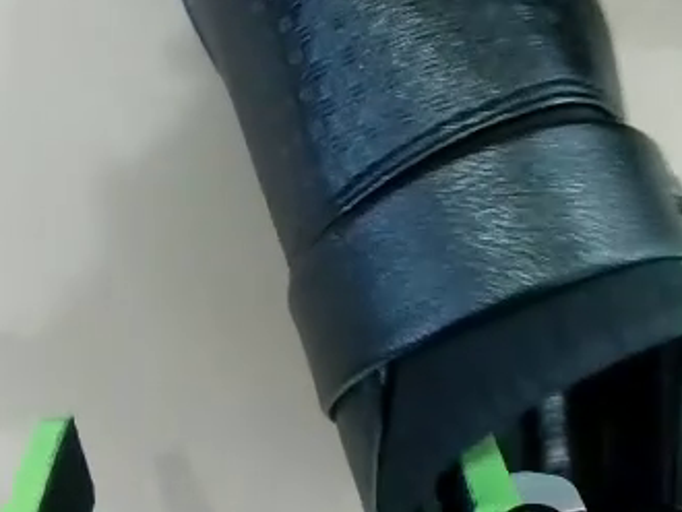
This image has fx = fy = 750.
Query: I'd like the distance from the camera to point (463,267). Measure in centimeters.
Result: About 10.3 centimetres.
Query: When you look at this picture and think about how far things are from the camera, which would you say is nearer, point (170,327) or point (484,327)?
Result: Point (484,327).
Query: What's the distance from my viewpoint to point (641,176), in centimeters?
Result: About 11.0 centimetres.
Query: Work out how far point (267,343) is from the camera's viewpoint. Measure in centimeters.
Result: About 19.7 centimetres.
